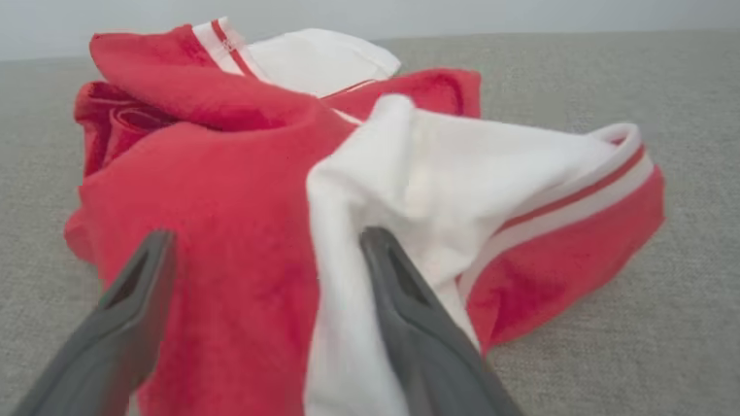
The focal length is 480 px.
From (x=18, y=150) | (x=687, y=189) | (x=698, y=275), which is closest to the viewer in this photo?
(x=698, y=275)

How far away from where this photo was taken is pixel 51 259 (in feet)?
0.574

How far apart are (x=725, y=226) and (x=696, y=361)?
0.064 meters

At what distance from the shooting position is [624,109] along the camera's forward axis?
25.1 cm

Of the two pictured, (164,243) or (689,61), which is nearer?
(164,243)

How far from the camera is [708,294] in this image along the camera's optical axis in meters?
0.163

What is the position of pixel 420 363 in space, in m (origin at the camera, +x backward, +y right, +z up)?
(-0.077, 0.008, -0.025)

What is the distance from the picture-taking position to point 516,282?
0.137 m

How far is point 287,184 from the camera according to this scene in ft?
0.408

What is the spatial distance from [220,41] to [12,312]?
14.3cm

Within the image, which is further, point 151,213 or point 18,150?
point 18,150

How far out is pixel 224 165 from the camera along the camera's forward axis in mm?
126

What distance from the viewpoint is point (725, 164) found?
0.214m

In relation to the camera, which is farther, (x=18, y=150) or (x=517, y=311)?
(x=18, y=150)

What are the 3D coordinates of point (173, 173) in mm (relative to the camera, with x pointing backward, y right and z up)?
(-125, -54, 10)

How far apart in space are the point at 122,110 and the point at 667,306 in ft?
0.708

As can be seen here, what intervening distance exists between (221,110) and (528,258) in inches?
4.53

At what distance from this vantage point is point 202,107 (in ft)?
0.579

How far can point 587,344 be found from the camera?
0.490 feet

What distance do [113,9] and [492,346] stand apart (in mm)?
555

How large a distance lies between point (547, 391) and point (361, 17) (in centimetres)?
44.5

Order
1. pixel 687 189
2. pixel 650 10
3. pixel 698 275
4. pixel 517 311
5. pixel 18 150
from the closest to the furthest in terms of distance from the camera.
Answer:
1. pixel 517 311
2. pixel 698 275
3. pixel 687 189
4. pixel 18 150
5. pixel 650 10

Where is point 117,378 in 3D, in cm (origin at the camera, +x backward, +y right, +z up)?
(-6.9, -4.0, -2.7)
